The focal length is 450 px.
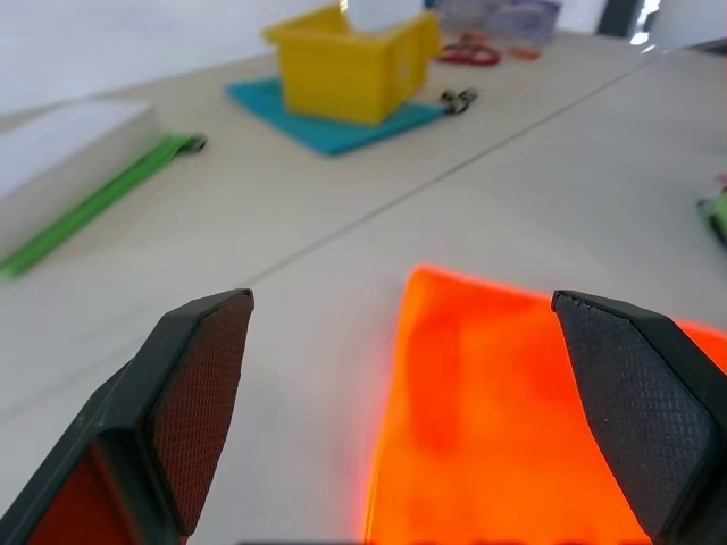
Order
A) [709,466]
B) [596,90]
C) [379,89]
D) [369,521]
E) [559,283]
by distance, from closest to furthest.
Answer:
[709,466] → [369,521] → [559,283] → [379,89] → [596,90]

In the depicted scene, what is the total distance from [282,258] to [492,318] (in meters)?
0.131

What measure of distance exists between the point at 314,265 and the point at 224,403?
0.190 m

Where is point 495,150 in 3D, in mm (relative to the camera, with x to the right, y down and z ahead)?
(117, -110, 397)

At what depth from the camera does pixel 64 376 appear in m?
0.209

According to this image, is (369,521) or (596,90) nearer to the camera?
(369,521)

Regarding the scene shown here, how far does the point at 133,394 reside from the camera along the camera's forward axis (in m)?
0.061

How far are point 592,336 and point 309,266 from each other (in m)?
0.198

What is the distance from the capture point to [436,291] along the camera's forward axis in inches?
8.23

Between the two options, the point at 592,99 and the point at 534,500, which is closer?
the point at 534,500

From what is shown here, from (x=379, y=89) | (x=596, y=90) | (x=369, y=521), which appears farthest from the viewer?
(x=596, y=90)

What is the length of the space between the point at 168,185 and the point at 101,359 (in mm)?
173

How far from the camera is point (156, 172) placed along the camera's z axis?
1.185 ft

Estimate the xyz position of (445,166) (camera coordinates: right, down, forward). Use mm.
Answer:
(69, -89, 372)

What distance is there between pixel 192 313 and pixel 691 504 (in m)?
0.080

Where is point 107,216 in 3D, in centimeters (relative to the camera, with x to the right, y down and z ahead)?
(-17.9, -4.1, 31.4)

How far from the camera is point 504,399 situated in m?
0.191

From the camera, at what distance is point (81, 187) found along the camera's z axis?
1.031 feet

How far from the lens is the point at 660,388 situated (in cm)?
6.7

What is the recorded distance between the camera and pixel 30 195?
279mm

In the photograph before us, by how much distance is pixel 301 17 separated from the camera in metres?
0.449

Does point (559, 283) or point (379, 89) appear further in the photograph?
point (379, 89)
